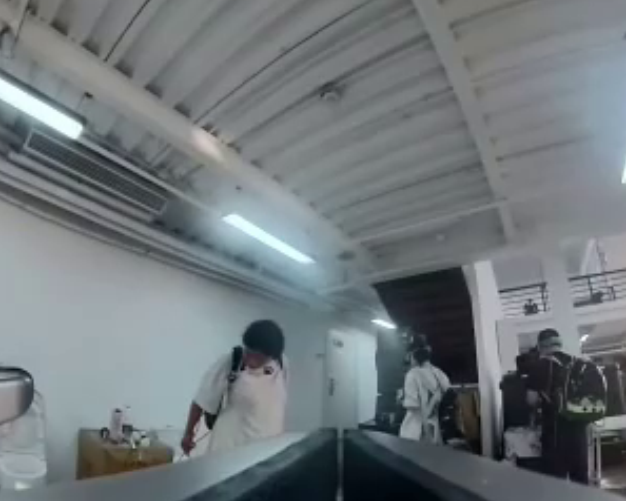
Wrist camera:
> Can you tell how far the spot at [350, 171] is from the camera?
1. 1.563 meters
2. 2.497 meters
2
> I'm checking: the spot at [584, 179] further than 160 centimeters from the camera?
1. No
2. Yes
2
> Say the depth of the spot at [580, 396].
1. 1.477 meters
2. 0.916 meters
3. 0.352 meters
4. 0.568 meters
1
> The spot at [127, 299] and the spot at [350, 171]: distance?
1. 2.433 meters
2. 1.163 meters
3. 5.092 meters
1
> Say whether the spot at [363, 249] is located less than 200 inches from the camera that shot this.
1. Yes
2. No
1
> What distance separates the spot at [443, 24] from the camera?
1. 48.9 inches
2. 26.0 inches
1
